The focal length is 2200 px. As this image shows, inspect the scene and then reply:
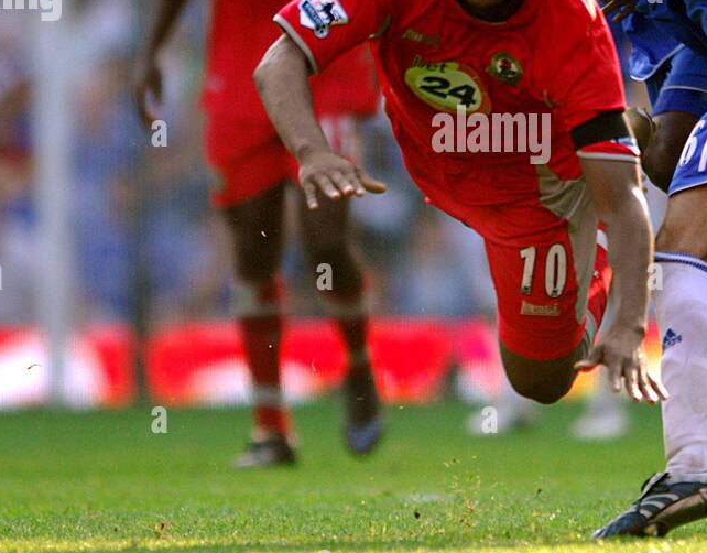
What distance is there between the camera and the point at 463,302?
13596 millimetres

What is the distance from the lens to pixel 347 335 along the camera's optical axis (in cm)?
926

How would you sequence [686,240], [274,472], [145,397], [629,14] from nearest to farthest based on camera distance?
1. [686,240]
2. [629,14]
3. [274,472]
4. [145,397]

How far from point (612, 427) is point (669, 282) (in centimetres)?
527

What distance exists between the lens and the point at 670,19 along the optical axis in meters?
6.72

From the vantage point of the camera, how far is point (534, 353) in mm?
7391

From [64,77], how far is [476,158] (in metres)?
7.31

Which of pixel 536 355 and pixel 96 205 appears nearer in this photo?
pixel 536 355

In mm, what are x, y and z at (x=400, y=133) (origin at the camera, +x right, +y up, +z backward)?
(150, 459, -7058)

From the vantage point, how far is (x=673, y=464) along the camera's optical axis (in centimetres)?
569

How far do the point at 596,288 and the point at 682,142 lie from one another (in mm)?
800

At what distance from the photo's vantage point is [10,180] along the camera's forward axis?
51.7 ft

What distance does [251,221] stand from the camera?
376 inches

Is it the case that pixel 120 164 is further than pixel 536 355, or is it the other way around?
pixel 120 164

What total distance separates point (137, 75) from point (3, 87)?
6.85 meters

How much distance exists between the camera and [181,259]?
1406cm

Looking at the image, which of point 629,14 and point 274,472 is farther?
point 274,472

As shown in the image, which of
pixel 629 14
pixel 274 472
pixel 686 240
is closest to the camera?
pixel 686 240

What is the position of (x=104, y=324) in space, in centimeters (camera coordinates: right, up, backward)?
(-160, -31, -1431)

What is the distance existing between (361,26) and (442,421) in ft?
19.3

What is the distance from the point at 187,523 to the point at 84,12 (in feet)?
31.9

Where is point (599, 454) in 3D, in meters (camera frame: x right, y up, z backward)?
(1.07, -0.78, -9.57)

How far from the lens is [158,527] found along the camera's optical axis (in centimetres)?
635
